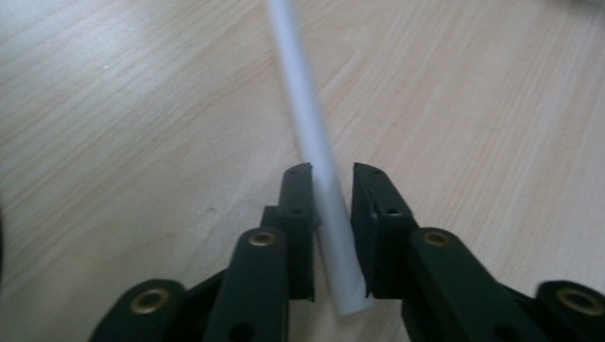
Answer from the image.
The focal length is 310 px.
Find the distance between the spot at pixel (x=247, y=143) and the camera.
12.7 cm
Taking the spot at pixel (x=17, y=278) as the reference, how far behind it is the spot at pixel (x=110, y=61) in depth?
4.3 cm
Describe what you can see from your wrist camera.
A black two-fingered gripper reaches in from the bottom of the view, with a long, thin white rod between its fingers. The rod runs up to the top edge of the picture over a light wood-grain surface. The image is somewhat blurry, and a dark shape just shows at the left edge.
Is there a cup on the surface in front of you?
No, there's no cup in view.
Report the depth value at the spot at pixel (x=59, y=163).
12.1 cm
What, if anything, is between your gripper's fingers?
A thin white rod.
